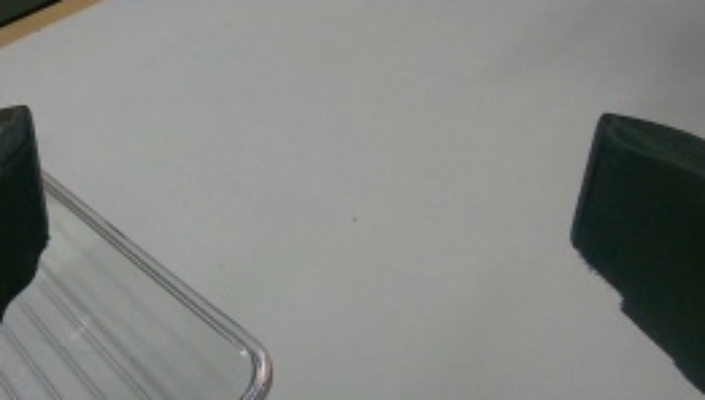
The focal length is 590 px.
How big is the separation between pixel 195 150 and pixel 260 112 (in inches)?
1.74

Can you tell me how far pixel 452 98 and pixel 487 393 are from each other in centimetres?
16.6

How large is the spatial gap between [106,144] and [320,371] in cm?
18.0

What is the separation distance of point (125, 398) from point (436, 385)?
0.10 m

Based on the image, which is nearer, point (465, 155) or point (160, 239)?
point (160, 239)

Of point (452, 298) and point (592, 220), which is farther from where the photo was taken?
point (452, 298)

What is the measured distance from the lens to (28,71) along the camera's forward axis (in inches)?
14.59

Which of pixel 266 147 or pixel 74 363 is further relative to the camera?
pixel 266 147

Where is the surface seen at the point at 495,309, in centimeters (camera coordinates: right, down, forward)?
(4.7, 3.6, 20.8)

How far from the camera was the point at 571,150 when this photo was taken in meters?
0.27

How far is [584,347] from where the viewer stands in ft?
0.64

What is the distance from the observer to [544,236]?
0.23 metres

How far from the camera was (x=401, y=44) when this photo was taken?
361mm

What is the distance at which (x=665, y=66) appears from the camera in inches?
12.61

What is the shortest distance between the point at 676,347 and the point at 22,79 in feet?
1.30

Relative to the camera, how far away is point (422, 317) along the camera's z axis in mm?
207

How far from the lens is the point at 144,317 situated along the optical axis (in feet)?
0.69

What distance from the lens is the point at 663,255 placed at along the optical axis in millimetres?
83

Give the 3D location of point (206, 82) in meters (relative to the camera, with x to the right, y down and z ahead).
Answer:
(-0.088, -0.070, 0.340)

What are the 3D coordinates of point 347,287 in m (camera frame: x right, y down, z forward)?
(-0.003, 0.032, 0.217)

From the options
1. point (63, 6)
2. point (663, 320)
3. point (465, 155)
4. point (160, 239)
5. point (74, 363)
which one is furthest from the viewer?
point (63, 6)

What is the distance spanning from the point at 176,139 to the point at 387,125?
109mm

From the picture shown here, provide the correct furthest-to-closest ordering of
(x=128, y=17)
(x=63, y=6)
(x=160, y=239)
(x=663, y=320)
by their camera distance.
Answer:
(x=63, y=6) → (x=128, y=17) → (x=160, y=239) → (x=663, y=320)
